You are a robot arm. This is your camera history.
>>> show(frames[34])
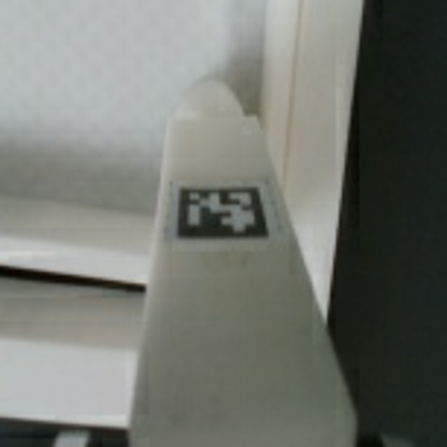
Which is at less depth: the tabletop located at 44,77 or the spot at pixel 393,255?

the tabletop located at 44,77

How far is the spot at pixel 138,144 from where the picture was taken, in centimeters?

about 19.5 cm

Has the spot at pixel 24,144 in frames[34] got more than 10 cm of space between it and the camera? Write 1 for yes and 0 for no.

1

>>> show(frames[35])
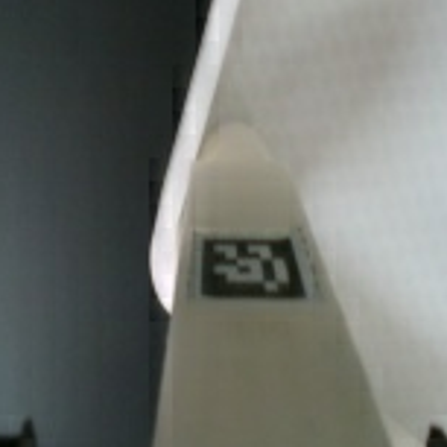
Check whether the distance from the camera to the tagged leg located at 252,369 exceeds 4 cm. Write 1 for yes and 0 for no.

1

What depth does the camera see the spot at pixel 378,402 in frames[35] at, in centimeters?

about 19.7 cm

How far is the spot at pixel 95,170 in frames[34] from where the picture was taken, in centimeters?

about 19.7 cm

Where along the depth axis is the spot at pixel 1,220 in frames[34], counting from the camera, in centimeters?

about 18.6 cm

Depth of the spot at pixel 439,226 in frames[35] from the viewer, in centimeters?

about 18.4 cm

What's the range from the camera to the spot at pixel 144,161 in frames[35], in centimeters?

about 17.9 cm

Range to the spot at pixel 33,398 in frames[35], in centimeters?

about 19.7 cm

